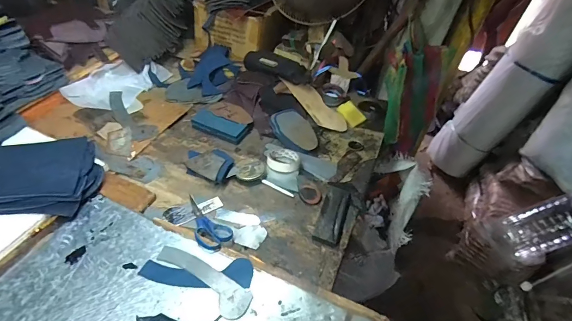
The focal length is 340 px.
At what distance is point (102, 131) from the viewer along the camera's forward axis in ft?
2.963

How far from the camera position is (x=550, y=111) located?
1655 mm

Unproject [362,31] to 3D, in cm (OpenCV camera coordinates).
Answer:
(31.1, -52.6, 137.0)

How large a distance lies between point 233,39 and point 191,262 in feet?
2.612

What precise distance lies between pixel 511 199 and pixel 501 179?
10.8 centimetres

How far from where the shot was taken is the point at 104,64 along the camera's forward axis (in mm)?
1053

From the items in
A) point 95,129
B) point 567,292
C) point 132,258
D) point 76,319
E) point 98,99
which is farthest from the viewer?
point 567,292

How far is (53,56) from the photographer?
990 mm

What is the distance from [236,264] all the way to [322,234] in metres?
0.190

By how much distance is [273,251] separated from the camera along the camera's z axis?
69.1 centimetres

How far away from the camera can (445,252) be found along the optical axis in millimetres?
1684

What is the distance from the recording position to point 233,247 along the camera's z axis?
2.283 feet

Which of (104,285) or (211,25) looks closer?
(104,285)

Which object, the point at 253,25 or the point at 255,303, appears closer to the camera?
the point at 255,303

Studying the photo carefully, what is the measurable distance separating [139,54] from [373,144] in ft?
2.652

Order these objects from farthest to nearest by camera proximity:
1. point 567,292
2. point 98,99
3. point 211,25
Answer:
1. point 567,292
2. point 211,25
3. point 98,99

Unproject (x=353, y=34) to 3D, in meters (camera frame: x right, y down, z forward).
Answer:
(0.274, -0.510, 1.363)

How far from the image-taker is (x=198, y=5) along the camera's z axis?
109.2 centimetres

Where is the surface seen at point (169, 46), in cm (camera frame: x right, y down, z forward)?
(-39.0, -38.1, 112.6)

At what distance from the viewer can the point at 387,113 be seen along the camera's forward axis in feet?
3.285

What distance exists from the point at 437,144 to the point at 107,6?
189.7 centimetres

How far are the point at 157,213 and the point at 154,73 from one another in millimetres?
589
